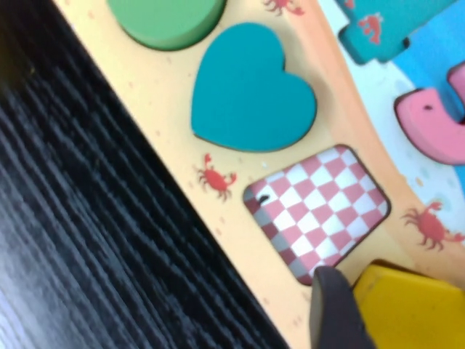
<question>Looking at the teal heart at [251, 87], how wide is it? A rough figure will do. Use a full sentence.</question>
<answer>The width across the teal heart at [251, 87] works out to 34 mm.</answer>
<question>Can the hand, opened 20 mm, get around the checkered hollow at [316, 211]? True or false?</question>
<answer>false</answer>
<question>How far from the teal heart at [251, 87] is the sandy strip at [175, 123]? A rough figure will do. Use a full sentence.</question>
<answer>The distance separating the sandy strip at [175, 123] and the teal heart at [251, 87] is roughly 25 mm.</answer>
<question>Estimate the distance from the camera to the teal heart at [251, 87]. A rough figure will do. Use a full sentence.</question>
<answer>The teal heart at [251, 87] has a depth from the camera of 128 mm.</answer>
